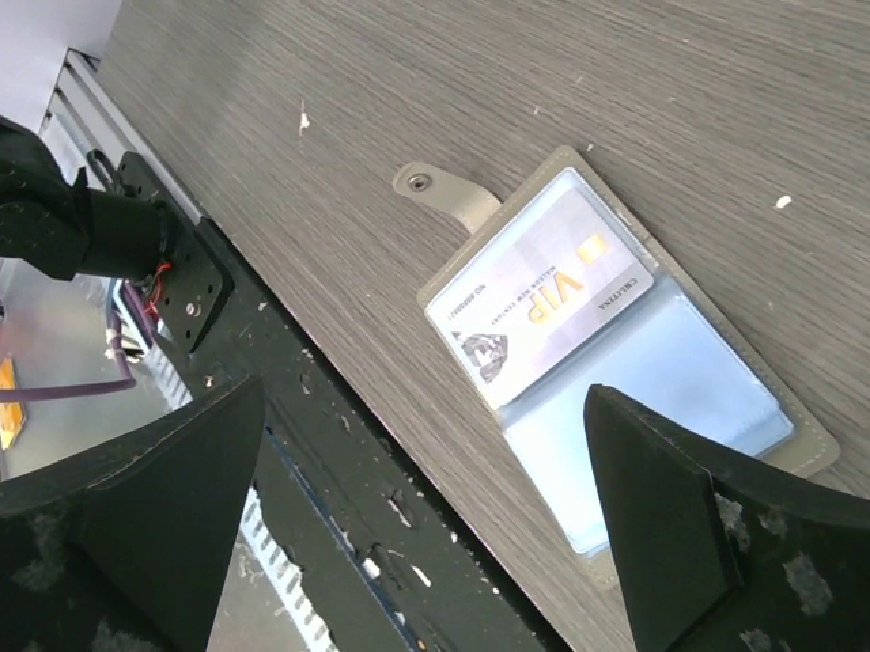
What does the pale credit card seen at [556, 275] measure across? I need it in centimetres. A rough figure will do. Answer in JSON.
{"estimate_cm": 6}
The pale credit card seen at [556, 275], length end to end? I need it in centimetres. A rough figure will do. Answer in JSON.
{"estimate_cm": 9}
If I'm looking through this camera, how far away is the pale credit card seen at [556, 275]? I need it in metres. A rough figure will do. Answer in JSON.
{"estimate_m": 0.25}
